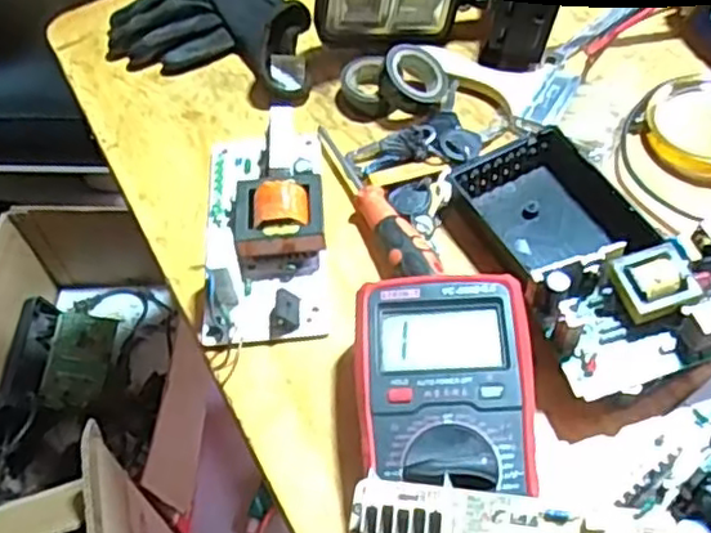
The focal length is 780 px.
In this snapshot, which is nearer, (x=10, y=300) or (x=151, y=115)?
(x=151, y=115)

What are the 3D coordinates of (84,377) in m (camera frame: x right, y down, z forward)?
(-0.354, 0.146, 1.030)

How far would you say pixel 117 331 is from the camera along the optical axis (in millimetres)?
1066

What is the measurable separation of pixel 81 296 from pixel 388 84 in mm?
736

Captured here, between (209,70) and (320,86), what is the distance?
9.0 centimetres

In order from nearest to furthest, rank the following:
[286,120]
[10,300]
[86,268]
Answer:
[286,120] → [10,300] → [86,268]

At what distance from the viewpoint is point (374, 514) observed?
0.31 meters

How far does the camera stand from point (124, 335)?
3.517 ft

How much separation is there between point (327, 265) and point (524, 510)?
231mm

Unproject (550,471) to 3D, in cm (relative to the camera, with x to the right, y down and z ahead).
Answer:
(9.9, 10.4, 39.0)

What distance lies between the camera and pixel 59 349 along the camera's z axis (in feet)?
3.41

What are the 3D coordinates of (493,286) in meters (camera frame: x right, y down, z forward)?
(0.074, 0.011, 0.415)

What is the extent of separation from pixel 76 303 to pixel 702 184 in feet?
2.85

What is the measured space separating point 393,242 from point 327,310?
2.29 inches

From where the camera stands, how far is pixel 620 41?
1.927 ft

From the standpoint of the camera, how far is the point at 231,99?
0.59m

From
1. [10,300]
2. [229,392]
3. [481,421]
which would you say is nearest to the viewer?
[481,421]

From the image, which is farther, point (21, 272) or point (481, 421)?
point (21, 272)

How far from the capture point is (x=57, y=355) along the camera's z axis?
3.398ft

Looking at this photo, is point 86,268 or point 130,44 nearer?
point 130,44

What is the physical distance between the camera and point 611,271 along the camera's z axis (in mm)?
419

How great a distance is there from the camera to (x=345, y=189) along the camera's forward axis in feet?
1.73

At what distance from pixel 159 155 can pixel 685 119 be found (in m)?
0.37
